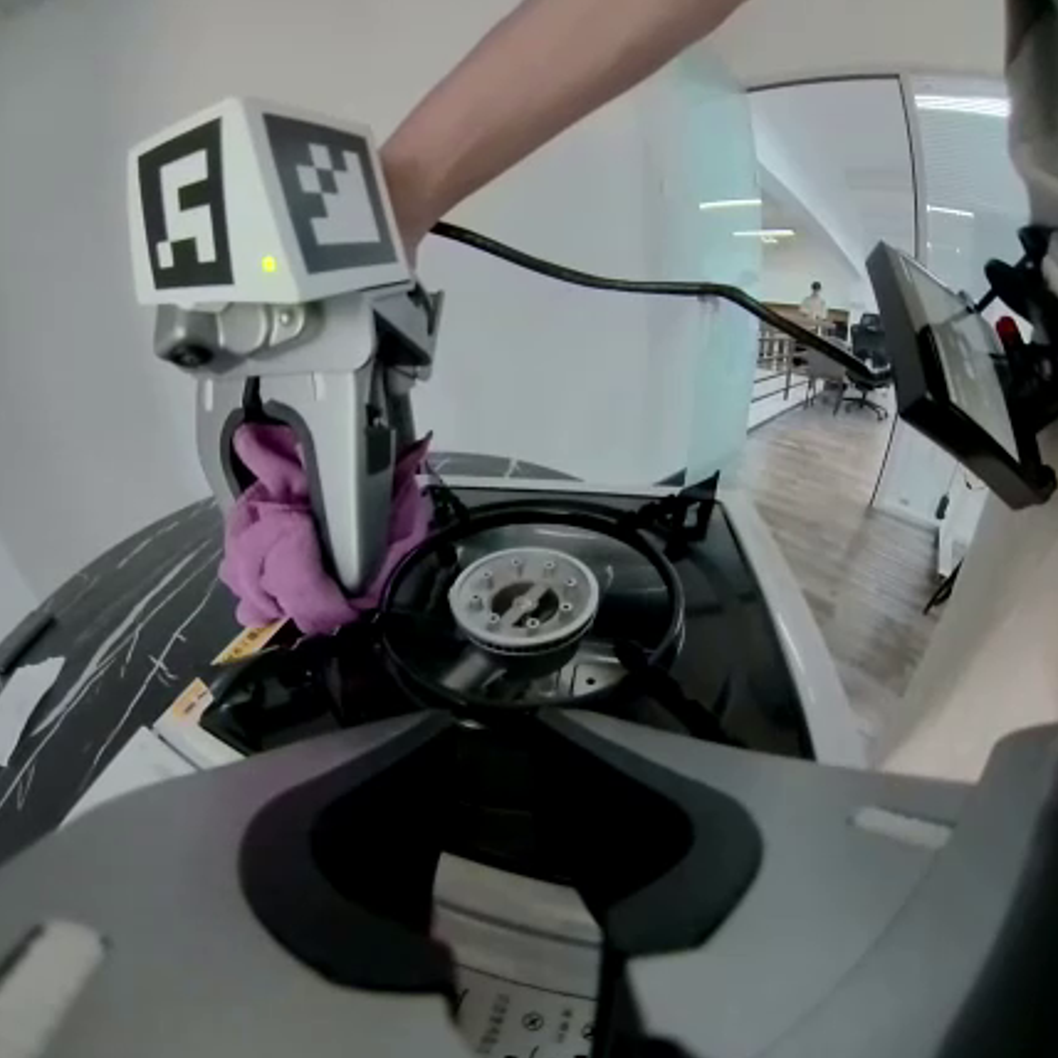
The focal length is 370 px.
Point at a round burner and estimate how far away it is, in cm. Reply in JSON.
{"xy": [525, 596], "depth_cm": 17.7}
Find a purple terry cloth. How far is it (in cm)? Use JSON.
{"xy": [273, 567], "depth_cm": 14.2}
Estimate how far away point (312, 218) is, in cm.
8.4
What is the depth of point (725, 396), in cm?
182.9
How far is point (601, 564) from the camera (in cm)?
18.7
